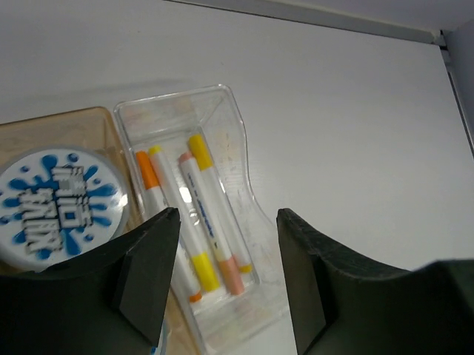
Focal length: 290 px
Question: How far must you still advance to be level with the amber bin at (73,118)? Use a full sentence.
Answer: The amber bin at (73,118) lies ahead of the gripper tips, along the gripper axis, by 4.5 centimeters.

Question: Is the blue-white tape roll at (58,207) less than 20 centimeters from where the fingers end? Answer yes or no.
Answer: Yes.

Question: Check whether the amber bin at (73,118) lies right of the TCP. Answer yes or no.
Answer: No.

